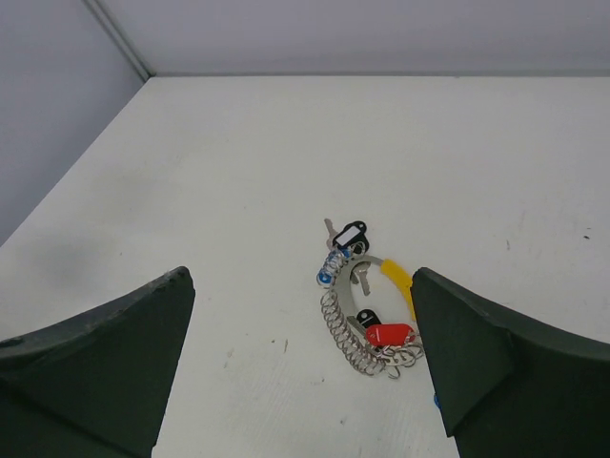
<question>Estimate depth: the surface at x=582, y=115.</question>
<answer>The camera is 456 mm from the surface at x=582, y=115.</answer>
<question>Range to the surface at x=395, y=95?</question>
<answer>It's about 580 mm away.</answer>
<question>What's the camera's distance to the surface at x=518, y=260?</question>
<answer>Estimated at 382 mm.</answer>
